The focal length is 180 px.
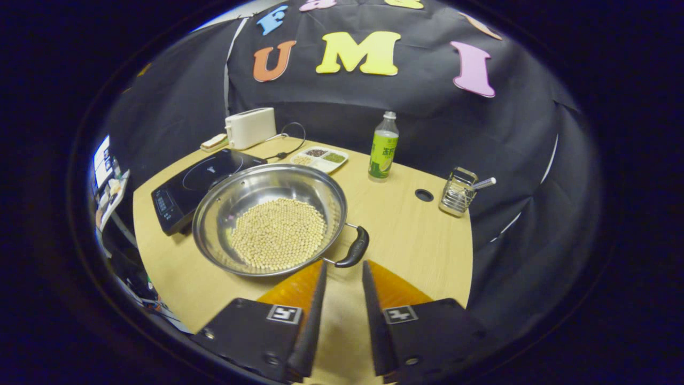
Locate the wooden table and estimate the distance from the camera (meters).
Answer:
(417, 246), 0.305 meters

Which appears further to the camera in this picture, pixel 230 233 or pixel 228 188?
pixel 228 188

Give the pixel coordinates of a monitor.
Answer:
(101, 160)

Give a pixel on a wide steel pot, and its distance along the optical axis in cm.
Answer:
(216,208), 26.3 cm

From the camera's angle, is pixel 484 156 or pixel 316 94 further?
pixel 316 94

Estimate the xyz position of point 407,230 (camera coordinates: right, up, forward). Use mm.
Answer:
(136, -80, 339)

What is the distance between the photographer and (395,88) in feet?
1.609

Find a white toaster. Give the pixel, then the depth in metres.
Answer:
(250, 127), 0.554 metres

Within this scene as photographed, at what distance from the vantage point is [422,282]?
0.239 metres

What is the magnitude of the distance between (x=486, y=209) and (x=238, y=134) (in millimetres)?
1147

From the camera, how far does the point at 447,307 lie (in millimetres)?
58

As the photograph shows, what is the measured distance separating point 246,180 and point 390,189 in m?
0.362

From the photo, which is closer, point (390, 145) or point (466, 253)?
point (466, 253)

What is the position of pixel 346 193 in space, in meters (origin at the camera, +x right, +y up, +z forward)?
(0.006, 0.010, 0.424)

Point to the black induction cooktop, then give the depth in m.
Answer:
[200, 182], 0.327 m

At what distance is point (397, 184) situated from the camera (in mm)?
475

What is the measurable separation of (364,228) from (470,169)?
0.558 metres

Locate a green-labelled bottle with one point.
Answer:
[382,147]

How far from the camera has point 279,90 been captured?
632 millimetres

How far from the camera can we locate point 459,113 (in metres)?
0.445

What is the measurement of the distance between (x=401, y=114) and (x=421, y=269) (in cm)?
58.2

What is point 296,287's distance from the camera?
9.4cm

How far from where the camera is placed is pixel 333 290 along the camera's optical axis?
229 millimetres
